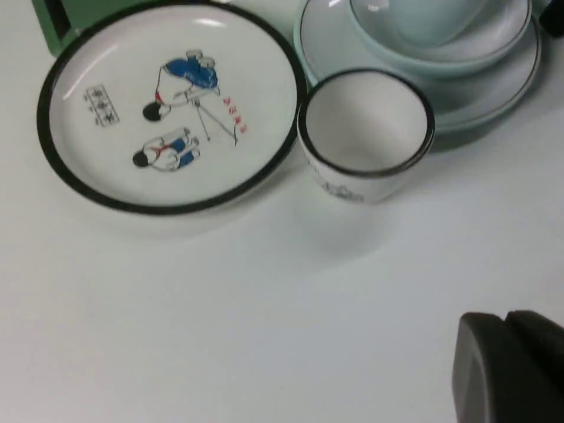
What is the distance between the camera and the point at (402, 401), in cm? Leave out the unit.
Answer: 31.1
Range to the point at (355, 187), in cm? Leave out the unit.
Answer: 30.5
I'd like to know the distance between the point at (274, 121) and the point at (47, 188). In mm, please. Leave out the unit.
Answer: 164
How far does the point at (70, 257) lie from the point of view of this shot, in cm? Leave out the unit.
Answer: 35.2
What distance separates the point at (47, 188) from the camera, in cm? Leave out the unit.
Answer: 37.5
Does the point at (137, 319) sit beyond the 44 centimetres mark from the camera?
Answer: Nope.
